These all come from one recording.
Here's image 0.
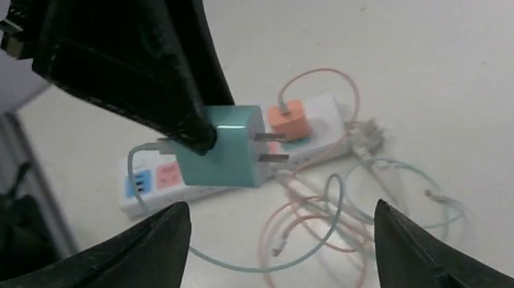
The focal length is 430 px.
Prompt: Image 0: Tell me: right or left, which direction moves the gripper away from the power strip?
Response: right

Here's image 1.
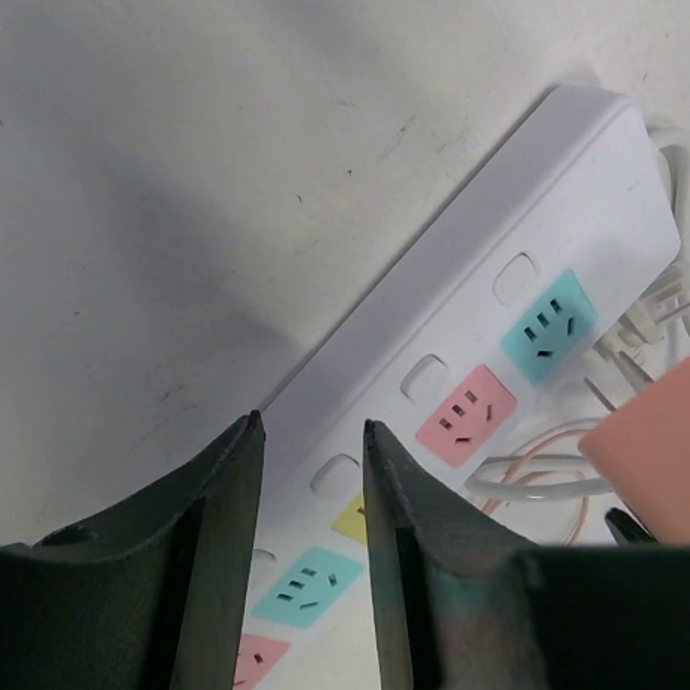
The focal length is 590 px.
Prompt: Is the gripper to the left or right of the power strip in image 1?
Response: left

